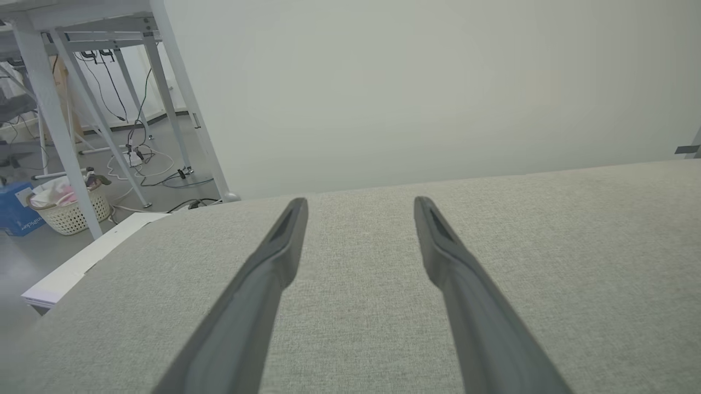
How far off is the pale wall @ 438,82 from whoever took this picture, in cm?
Roughly 55.0 centimeters
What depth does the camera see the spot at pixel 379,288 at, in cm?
Roughly 24.4 centimeters
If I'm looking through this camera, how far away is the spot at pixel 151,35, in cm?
Roughly 117.2 centimeters
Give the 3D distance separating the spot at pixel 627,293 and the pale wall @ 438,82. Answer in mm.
Roughly 460 millimeters
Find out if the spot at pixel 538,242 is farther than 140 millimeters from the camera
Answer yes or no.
Yes
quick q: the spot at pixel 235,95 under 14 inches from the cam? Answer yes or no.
No
